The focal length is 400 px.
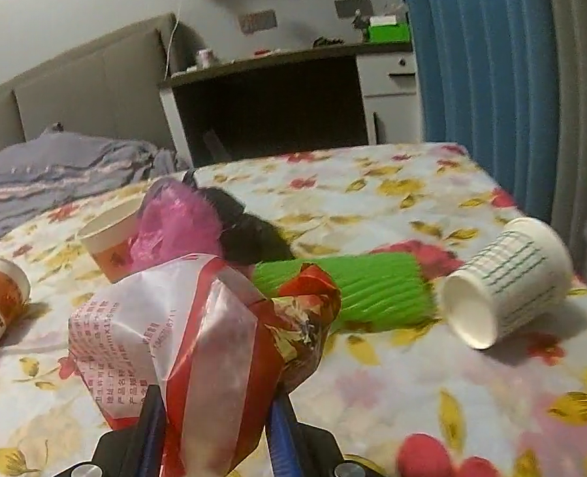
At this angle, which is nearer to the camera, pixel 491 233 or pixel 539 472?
pixel 539 472

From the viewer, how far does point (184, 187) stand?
0.24 m

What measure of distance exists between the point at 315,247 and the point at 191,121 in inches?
50.75

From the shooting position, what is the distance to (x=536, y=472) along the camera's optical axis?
150mm

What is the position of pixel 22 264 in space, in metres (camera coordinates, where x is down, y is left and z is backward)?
(0.025, 0.370, -0.467)

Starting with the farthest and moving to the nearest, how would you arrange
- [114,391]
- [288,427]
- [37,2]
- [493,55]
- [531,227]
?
[37,2] → [493,55] → [531,227] → [114,391] → [288,427]

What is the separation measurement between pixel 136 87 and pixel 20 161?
0.63m

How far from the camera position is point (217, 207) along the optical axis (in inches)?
12.63

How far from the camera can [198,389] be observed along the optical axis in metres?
0.10

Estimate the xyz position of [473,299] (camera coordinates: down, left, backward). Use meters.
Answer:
(0.032, -0.108, -0.222)

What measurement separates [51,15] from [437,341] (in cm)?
232.1

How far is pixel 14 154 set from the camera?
154.9 cm

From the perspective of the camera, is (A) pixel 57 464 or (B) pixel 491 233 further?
(B) pixel 491 233

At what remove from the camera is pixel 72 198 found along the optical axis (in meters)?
1.18

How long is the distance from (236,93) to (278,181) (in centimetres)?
120.4

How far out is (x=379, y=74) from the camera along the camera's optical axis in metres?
1.30

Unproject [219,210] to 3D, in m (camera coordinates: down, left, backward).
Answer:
(-0.023, 0.058, -0.318)

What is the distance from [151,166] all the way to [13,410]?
4.196 feet

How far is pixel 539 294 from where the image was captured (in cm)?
21.6

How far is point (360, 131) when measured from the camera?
1.48m

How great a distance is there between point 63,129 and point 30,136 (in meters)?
0.24

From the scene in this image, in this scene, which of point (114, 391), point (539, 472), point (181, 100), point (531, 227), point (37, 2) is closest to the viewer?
point (114, 391)

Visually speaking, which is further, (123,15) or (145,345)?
(123,15)
